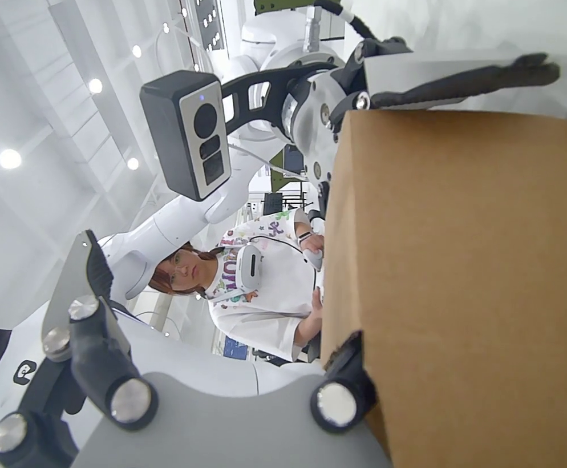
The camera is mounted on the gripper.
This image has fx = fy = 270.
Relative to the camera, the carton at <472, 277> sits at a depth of 7 cm.
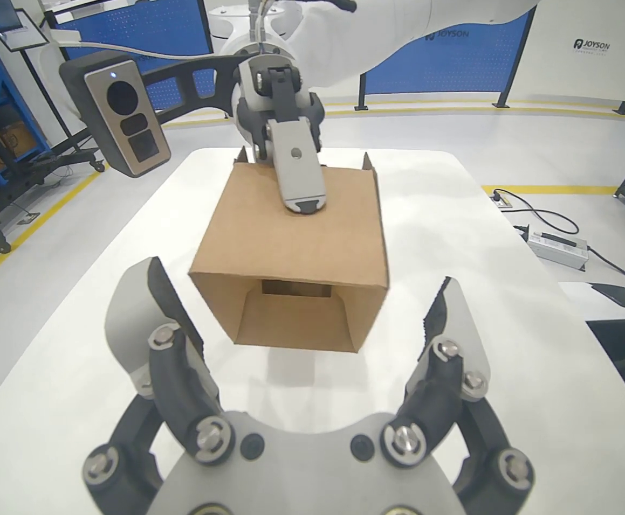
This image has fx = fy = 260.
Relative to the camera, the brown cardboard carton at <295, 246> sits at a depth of 11 cm.
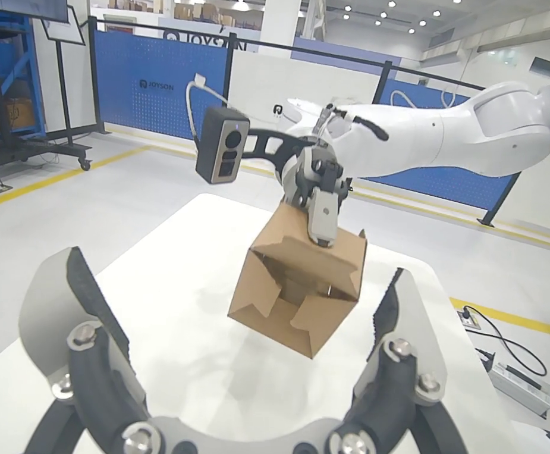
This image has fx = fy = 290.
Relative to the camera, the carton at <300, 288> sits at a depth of 20 cm.
